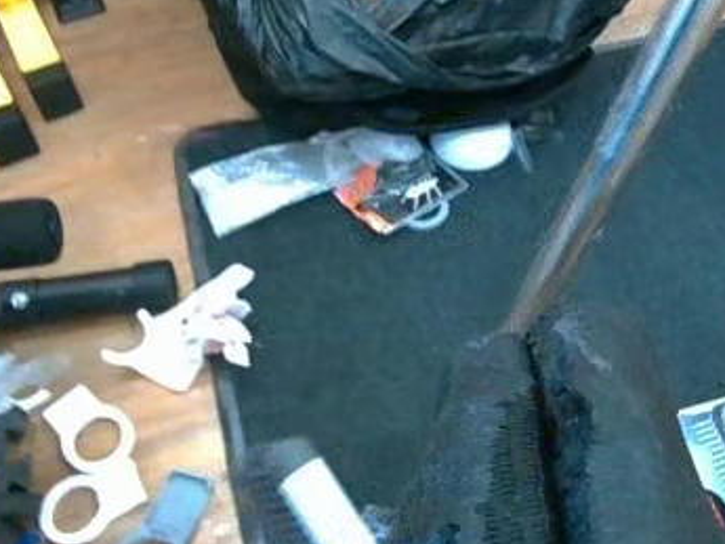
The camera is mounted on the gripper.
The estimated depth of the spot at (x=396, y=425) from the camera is 80.4 centimetres.
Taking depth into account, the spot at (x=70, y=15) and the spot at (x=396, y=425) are 70.6 centimetres apart.
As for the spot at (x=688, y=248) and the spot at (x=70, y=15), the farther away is the spot at (x=70, y=15).
